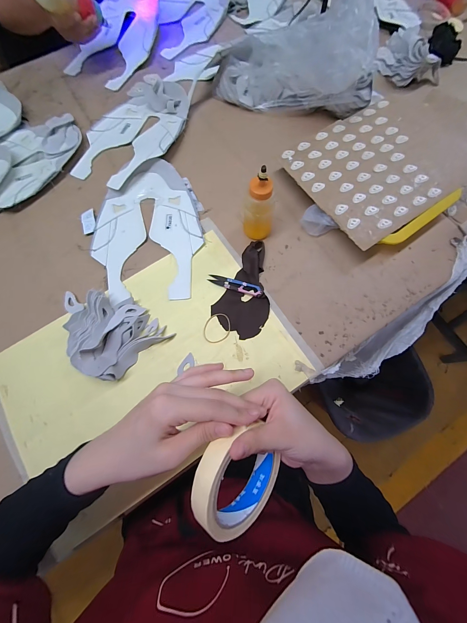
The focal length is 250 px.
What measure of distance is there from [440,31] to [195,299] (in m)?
0.883

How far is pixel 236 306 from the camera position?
423 millimetres

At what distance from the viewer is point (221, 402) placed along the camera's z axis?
8.36 inches

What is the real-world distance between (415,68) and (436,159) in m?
0.309

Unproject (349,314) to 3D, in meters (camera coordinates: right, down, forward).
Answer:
(0.194, 0.006, 0.417)

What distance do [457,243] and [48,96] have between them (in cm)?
89.1

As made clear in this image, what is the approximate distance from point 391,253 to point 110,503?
60.1 centimetres

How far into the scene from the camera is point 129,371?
1.299 feet

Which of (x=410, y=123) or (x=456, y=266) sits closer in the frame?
(x=456, y=266)

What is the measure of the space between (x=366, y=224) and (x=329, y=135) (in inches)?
7.89

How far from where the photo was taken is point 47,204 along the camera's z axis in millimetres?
475

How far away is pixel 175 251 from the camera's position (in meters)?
0.452

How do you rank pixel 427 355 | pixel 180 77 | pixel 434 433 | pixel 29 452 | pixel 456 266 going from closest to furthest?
pixel 29 452 → pixel 456 266 → pixel 180 77 → pixel 434 433 → pixel 427 355

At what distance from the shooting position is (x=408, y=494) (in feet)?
3.112

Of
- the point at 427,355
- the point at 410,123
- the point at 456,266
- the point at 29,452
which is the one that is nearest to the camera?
the point at 29,452

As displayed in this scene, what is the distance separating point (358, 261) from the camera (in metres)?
0.443

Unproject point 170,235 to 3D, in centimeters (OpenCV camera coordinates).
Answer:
(-11.7, -14.2, 46.1)

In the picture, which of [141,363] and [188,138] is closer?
[141,363]

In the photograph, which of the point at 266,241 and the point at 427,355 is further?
the point at 427,355

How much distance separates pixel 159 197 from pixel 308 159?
0.288m

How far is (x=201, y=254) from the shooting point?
17.80 inches

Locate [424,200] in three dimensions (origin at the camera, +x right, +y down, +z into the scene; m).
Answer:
(0.326, -0.189, 0.424)

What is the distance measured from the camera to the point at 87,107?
553mm
